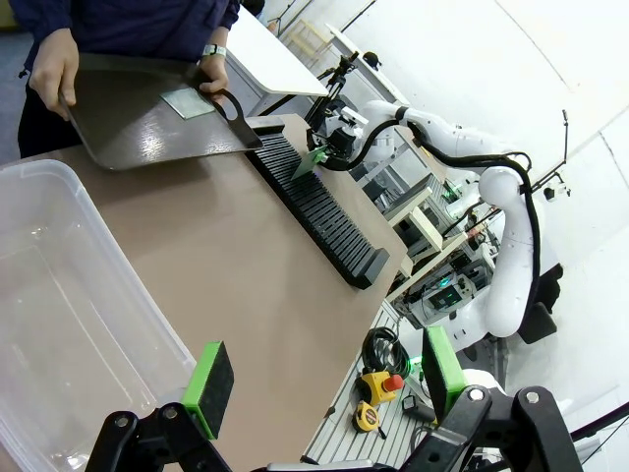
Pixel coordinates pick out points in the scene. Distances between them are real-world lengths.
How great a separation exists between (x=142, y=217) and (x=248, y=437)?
1.161 feet

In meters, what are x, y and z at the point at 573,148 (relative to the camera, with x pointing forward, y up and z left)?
(2.685, 0.880, -2.472)

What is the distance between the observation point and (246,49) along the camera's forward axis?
121.8cm

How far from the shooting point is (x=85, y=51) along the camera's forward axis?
481 millimetres

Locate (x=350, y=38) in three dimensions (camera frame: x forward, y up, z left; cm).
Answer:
(313.1, 200.4, -35.7)

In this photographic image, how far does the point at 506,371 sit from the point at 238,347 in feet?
11.69

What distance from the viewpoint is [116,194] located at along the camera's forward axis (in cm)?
48.6

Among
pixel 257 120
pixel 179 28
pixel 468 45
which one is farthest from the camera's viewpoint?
pixel 468 45

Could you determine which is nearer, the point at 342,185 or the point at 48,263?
the point at 48,263

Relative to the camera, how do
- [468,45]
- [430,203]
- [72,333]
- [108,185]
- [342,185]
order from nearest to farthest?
[72,333] < [108,185] < [342,185] < [430,203] < [468,45]

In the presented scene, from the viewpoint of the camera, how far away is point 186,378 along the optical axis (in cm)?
33.6

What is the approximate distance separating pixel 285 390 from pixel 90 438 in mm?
300

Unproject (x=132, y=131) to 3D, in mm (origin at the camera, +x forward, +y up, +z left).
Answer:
(501, 176, 291)

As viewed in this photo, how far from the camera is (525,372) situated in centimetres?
290.1

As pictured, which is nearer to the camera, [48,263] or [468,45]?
[48,263]

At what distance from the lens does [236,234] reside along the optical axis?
63.4 centimetres

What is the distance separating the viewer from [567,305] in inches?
115.39

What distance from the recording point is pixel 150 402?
1.181ft

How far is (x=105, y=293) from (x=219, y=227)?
276 millimetres

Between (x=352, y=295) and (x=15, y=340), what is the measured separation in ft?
2.14

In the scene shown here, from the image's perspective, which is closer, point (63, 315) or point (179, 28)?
point (63, 315)

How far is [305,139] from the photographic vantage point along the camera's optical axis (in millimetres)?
1065

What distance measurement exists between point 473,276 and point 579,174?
5.112 ft
